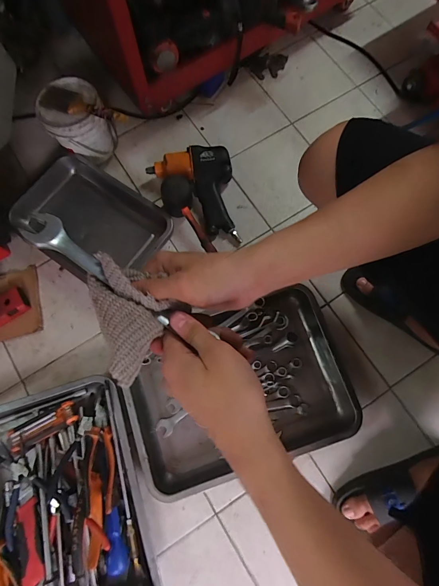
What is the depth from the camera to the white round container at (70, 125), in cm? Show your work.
Edge pixels: (51, 82), (106, 160)
True size across the view ≈ 20.4 cm
Size in the image = √((106 − 51)² + (160 − 82)²) = 95 px
Focal length ≈ 320 px
Depth = focal length × true size ÷ size in the image = 320 × 20.4 ÷ 95 = 68.7 cm
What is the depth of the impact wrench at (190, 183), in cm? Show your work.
Edge pixels: (210, 146), (210, 241)
True size across the view ≈ 20.6 cm
Size in the image = 241 − 146 = 95 px
Depth = focal length × true size ÷ size in the image = 320 × 20.6 ÷ 95 = 69.4 cm
